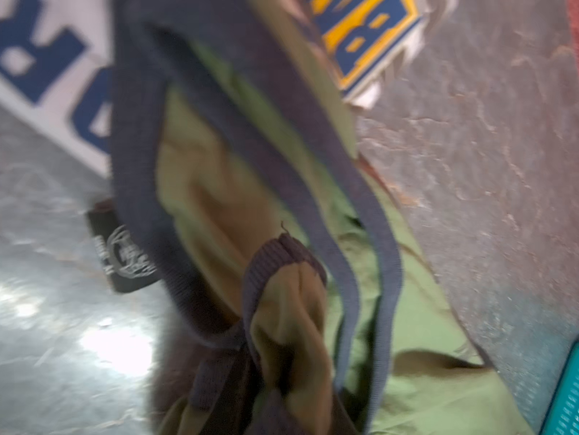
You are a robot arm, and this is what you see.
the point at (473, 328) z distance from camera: 0.276 m.
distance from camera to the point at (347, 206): 0.142 m.
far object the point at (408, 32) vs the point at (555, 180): The point at (555, 180).
